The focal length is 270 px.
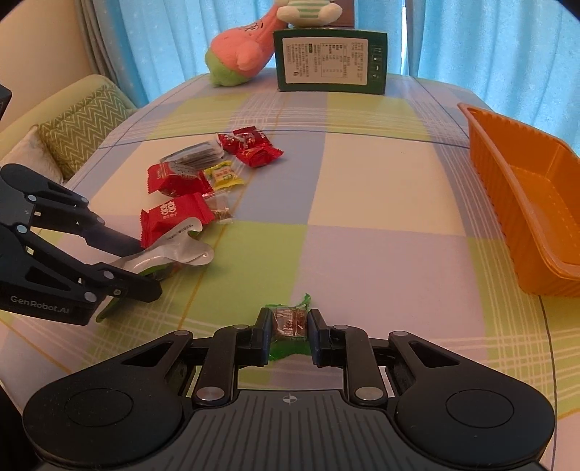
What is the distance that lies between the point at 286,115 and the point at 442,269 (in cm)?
31.1

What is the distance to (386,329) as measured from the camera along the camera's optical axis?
6.53 inches

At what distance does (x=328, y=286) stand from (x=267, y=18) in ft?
1.961

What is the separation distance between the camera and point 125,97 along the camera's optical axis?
3.438 ft

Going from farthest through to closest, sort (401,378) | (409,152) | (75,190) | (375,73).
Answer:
(375,73)
(75,190)
(409,152)
(401,378)

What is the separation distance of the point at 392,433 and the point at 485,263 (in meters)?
0.209

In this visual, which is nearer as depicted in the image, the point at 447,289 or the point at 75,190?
the point at 447,289

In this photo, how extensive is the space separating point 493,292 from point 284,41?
19.14 inches

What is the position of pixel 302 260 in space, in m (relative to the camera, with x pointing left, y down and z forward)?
(-0.011, 0.007, 0.207)

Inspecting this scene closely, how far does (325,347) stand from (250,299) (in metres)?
0.104

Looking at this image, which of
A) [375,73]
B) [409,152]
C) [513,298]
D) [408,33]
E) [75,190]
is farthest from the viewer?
[408,33]

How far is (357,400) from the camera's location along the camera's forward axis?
0.179 feet

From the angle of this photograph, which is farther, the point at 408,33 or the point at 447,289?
the point at 408,33

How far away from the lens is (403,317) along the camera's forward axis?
0.169 metres

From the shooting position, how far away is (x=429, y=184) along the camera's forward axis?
0.842 ft

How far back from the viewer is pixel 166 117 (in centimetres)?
43.8

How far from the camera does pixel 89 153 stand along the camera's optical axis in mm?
849

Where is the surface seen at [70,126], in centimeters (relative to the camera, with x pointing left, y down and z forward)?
(89.1, -50.9, 76.0)

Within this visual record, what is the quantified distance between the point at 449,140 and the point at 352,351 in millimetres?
370

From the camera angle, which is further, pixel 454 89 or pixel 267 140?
pixel 454 89

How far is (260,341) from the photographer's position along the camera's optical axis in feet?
0.308

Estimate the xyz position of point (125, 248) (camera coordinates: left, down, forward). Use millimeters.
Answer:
(134, -2, 196)

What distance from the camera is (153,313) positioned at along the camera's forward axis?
185 mm
